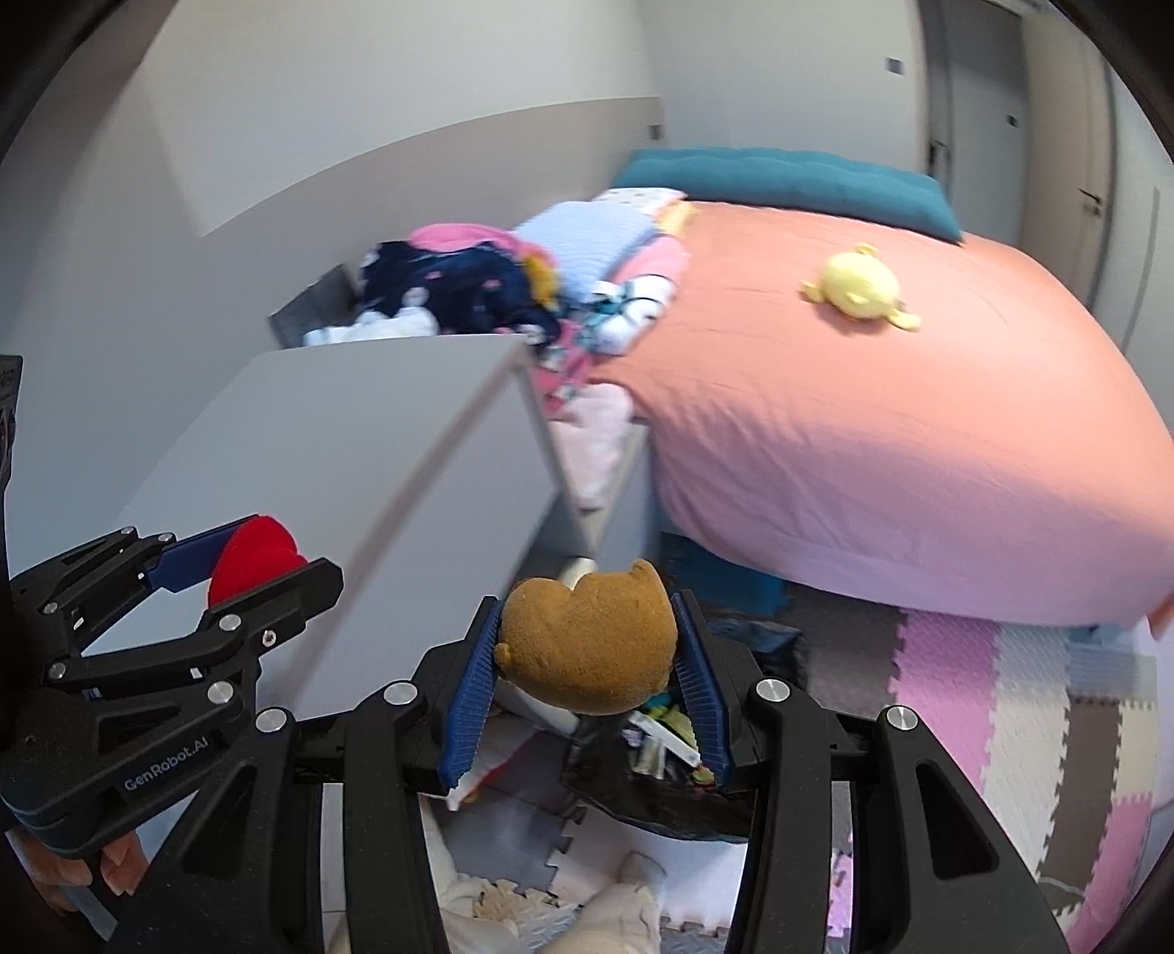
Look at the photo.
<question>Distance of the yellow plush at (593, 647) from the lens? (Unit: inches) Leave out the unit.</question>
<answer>3.7</answer>
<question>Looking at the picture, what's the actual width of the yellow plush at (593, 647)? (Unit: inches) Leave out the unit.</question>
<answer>1.6</answer>
